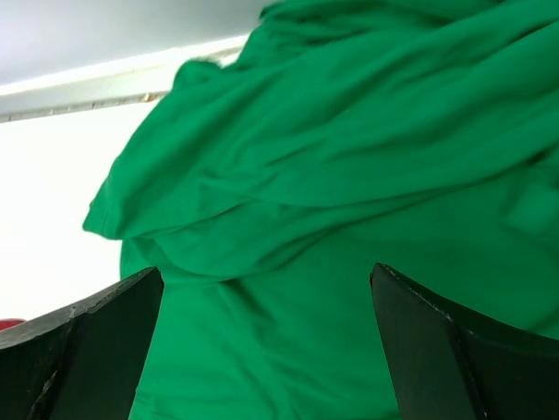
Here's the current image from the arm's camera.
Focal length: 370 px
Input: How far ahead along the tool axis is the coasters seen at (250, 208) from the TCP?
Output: I can't spot any coasters.
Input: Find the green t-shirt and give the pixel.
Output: (351, 139)
